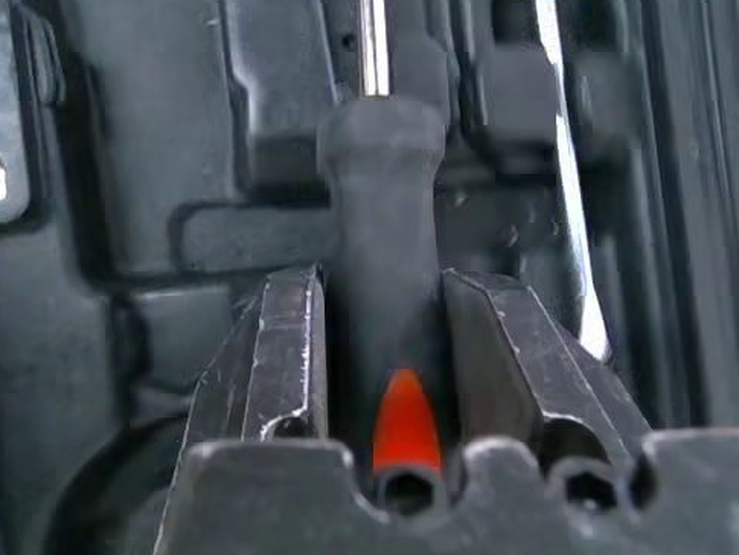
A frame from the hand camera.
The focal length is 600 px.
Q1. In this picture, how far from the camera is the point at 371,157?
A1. Around 9.1 centimeters.

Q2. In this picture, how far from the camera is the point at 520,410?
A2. Around 6.5 centimeters.

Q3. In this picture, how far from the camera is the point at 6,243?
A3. Around 9.9 centimeters.

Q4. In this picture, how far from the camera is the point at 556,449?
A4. Around 6.2 centimeters.

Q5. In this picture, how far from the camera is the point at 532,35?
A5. Around 13.1 centimeters.

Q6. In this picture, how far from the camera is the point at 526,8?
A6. Around 13.3 centimeters.

